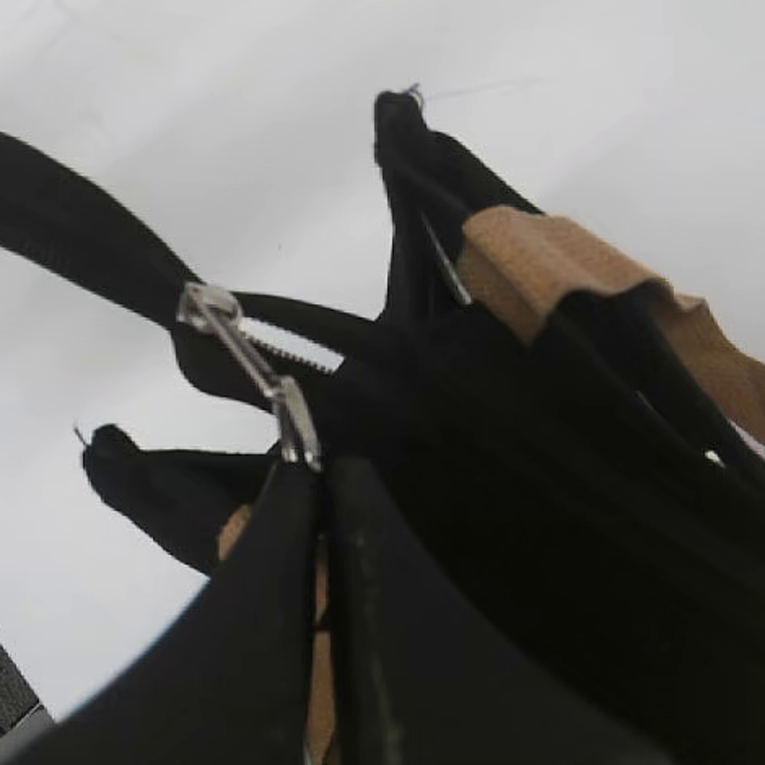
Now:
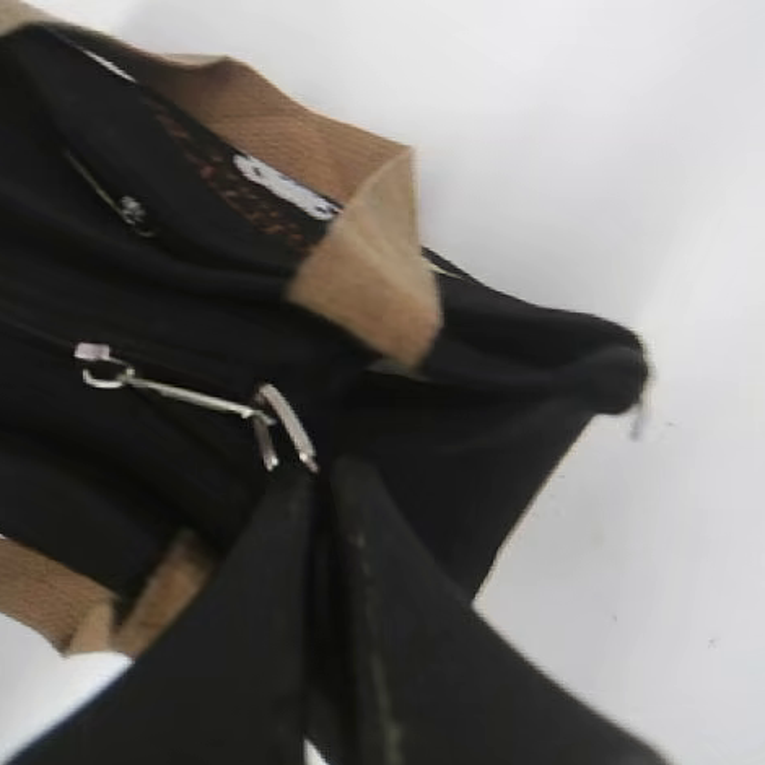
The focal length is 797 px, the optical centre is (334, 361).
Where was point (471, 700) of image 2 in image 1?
on the gripper
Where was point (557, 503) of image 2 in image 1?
out of view
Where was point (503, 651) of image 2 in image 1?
on the gripper
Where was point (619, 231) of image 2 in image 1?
out of view
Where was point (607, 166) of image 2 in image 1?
out of view
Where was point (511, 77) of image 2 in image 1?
out of view
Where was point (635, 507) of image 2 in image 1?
out of view
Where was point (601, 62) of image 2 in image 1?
out of view
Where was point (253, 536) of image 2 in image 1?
on the gripper
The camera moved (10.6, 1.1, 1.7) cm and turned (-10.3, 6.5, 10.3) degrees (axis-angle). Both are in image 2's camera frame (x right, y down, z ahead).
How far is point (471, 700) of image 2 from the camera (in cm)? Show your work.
Match in image 1: it moves with the camera, so can't triangulate
Estimated depth ~ 6.4 cm
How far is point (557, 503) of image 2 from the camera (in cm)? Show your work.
Match in image 1: out of view, so can't triangulate
Estimated depth ~ 31.1 cm
